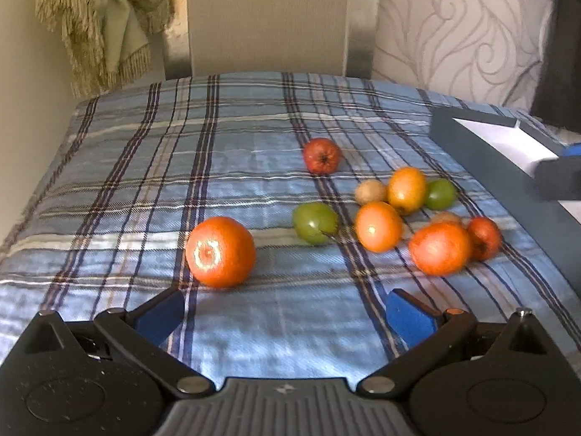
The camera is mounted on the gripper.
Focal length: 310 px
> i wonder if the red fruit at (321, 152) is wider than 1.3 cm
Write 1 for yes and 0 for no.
1
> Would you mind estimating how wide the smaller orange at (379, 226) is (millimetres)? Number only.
30
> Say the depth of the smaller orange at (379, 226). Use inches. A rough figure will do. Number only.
7
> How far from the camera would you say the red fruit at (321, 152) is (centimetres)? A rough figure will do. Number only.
26
